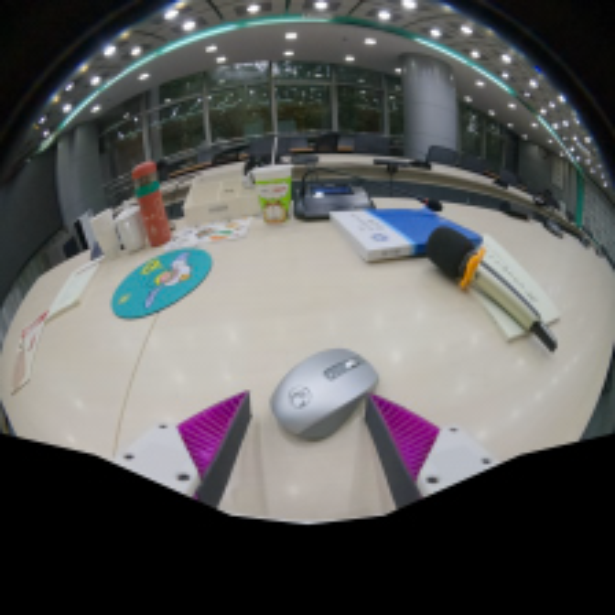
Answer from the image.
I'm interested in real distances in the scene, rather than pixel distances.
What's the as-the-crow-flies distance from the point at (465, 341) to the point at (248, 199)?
0.573 meters
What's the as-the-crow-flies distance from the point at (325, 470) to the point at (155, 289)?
0.375 meters
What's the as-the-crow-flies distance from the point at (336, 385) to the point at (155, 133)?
5.610 meters
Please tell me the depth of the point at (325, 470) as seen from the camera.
0.155 meters
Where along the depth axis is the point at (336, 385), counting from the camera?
0.183 meters
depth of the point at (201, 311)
0.307 meters
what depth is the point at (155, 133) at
3.074 meters
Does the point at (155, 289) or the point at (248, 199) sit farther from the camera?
The point at (248, 199)
